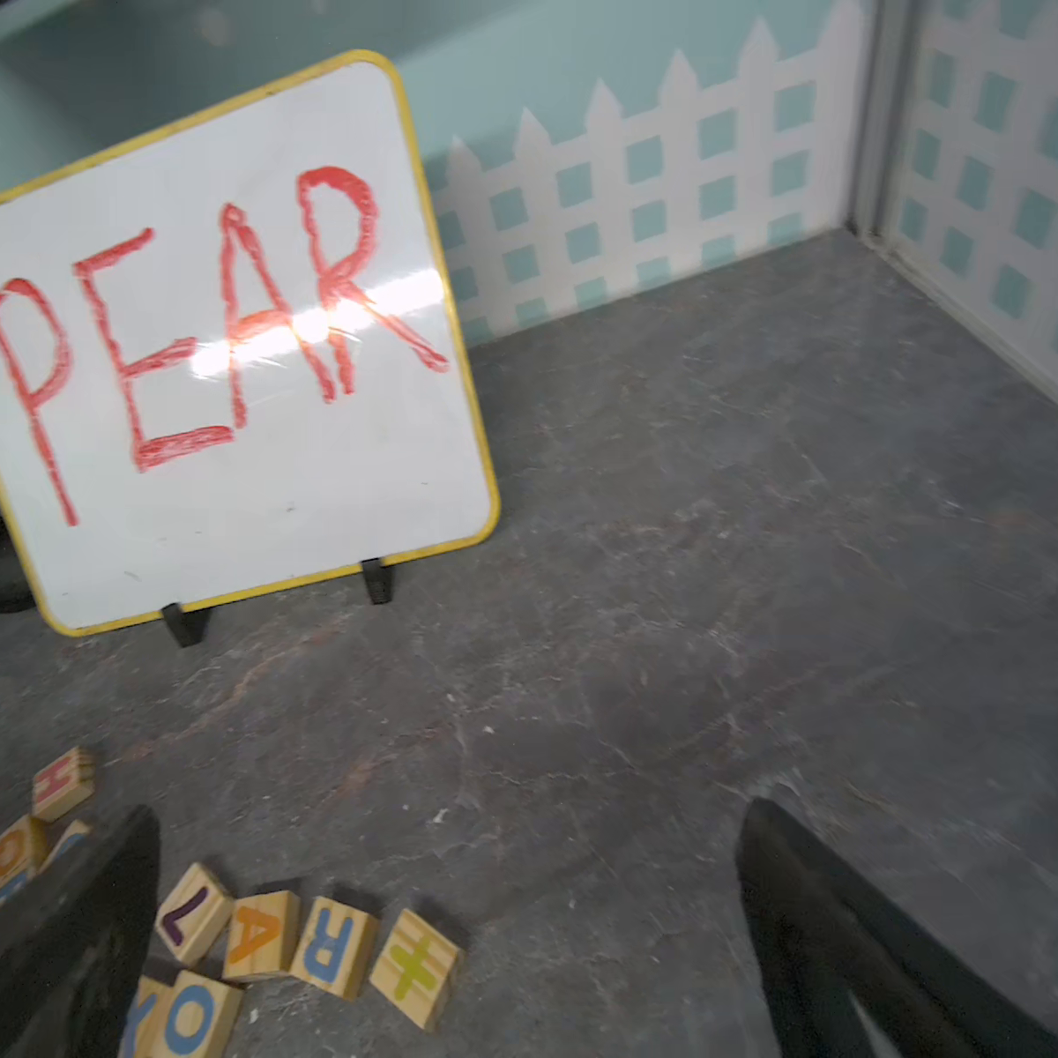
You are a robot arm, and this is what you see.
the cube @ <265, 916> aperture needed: 3.4 centimetres
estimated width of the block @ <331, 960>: 3.3 centimetres
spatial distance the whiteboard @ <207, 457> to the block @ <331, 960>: 28.4 centimetres
